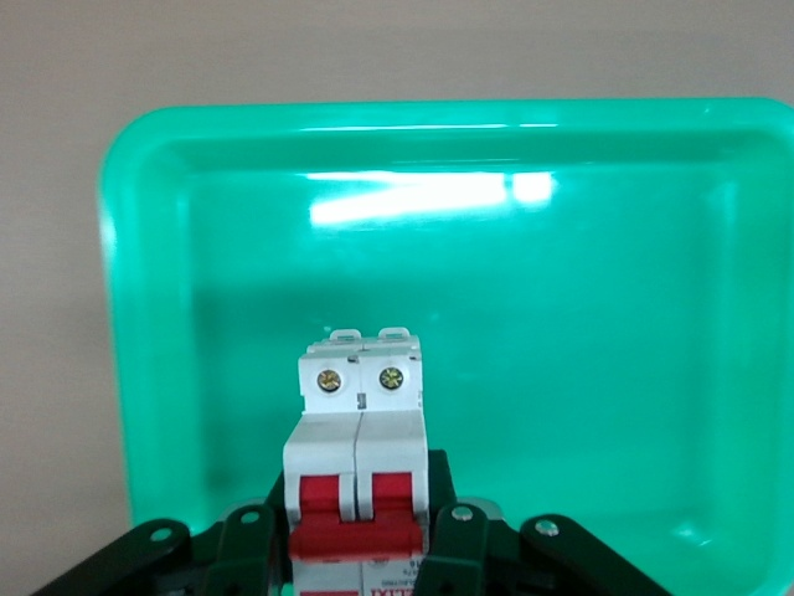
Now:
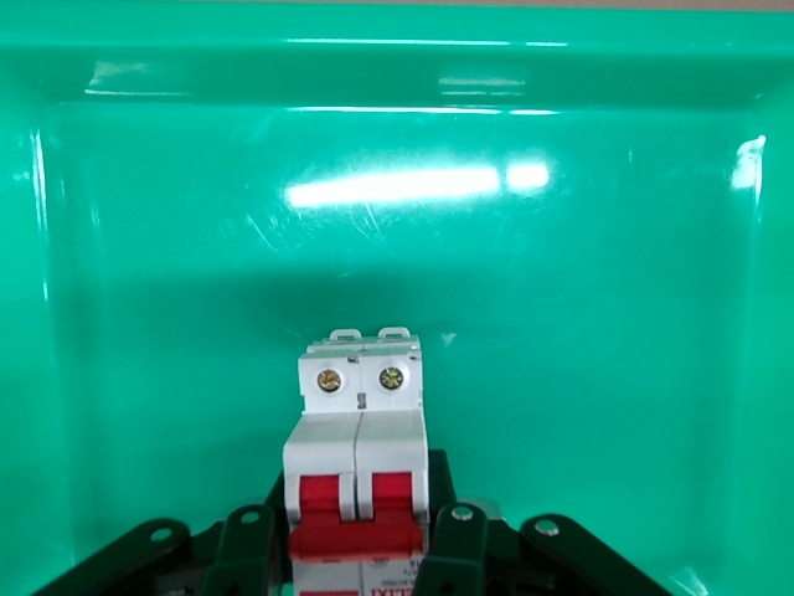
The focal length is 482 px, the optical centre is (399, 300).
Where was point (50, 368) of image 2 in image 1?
[188, 371]
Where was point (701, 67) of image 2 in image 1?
[680, 135]
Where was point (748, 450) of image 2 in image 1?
[727, 422]
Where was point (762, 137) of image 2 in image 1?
[730, 181]
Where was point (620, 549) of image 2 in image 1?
[630, 504]
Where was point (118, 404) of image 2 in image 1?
[239, 398]
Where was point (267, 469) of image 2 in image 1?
hidden
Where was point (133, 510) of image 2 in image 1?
[250, 481]
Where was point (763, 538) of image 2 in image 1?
[740, 490]
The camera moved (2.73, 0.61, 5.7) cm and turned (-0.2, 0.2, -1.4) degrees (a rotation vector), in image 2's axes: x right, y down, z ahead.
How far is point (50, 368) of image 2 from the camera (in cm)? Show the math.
Same point in image 1: (188, 371)
Lens distortion: small
With the camera's turn undone = (188, 371) rotated by (0.2, -0.2, 1.4) degrees = (184, 364)
Parallax in x = 184 - 50 = 134 px
Pixels from centre = 184 - 399 = -215 px
Depth = (focal length · move right - pixels from centre · move ahead) / parallax = (482 · 2.73 - (-215) · 5.7) / 134 = (1315.86 - (-1225.5)) / 134 = 2541.36 / 134 = 19.0 cm
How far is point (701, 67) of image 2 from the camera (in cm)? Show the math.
Same point in image 1: (680, 135)
Lens distortion: small
With the camera's turn undone = (680, 135) rotated by (0.2, -0.2, 1.4) degrees = (682, 140)
Parallax in y = 140 - 67 = 73 px
Pixels from centre = 140 - 300 = -160 px
Depth = (focal length · move down - pixels from centre · move ahead) / parallax = (482 · 0.61 - (-160) · 5.7) / 73 = (294.02 - (-912)) / 73 = 1206.02 / 73 = 16.5 cm
